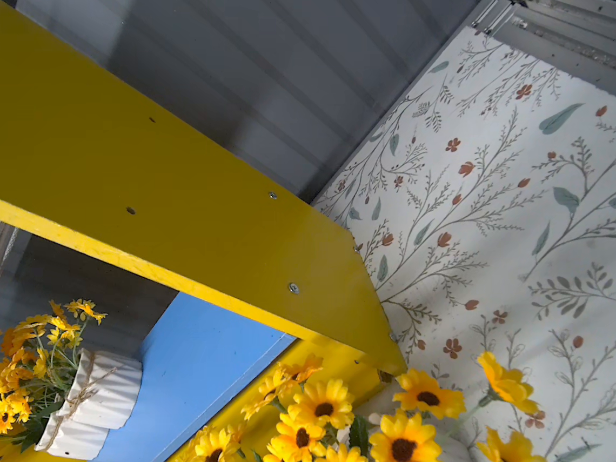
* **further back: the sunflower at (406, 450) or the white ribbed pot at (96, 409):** the white ribbed pot
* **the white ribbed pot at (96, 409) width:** 3 inches
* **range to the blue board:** 15 inches
